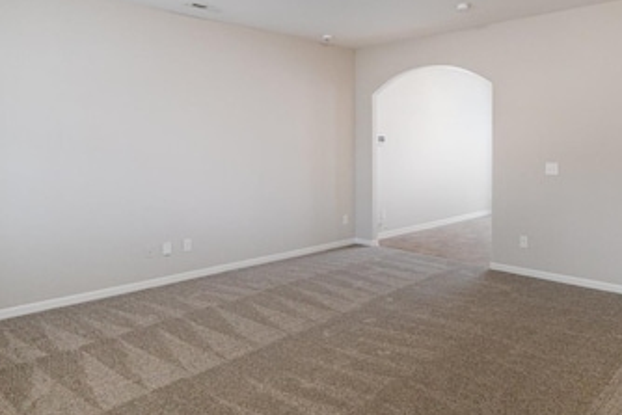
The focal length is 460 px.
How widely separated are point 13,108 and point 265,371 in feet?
10.3

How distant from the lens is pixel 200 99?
5.30 m

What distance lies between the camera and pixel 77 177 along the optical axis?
4.60 m

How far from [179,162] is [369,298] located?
8.36ft

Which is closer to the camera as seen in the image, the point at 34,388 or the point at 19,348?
the point at 34,388

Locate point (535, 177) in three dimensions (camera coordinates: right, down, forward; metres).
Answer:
(2.60, -0.36, 5.00)

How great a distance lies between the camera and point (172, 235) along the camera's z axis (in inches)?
209

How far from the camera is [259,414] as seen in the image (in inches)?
109

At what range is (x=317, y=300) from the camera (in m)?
4.57

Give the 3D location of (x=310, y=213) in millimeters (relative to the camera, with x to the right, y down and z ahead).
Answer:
(38, 30, 6576)

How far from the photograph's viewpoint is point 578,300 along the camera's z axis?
14.2 ft

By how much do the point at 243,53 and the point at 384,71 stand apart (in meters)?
2.09

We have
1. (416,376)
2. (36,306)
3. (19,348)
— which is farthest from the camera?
(36,306)

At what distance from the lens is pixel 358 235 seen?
23.5 feet

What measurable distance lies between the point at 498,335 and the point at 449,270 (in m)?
1.91

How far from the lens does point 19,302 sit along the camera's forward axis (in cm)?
444

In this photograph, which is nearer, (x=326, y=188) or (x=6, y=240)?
(x=6, y=240)

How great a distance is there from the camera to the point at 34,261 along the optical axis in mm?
4464

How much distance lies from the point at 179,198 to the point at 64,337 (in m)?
1.83

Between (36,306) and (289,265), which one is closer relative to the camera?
(36,306)

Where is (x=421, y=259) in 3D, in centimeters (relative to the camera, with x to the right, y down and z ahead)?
(150, 65, 604)

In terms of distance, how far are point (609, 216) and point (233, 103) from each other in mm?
4378

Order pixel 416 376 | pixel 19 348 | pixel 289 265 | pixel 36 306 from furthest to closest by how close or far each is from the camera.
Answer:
pixel 289 265 → pixel 36 306 → pixel 19 348 → pixel 416 376
